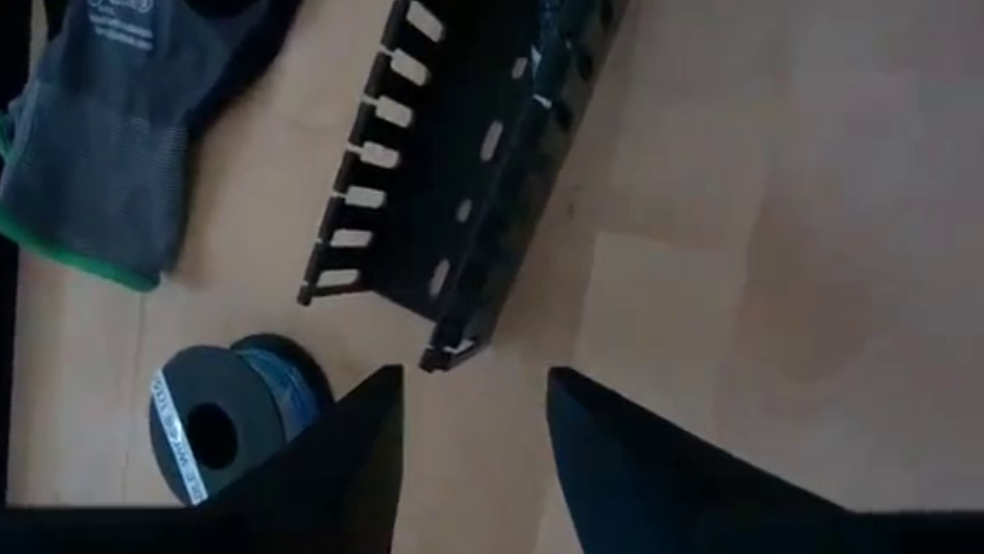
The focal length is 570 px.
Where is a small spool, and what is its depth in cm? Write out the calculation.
Pixel: (239, 396)
Opposite edges: (154, 454), (302, 349)
Span in pixels = sqrt((302 - 154)**2 + (454 - 349)**2) = 181 px
Physical span ~ 7.0 cm
Distance = focal length * physical span / span in pixels = 570 * 7.0 / 181 = 22.0 cm
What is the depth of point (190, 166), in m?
0.250
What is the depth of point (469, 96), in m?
0.192
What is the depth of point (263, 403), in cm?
19.9
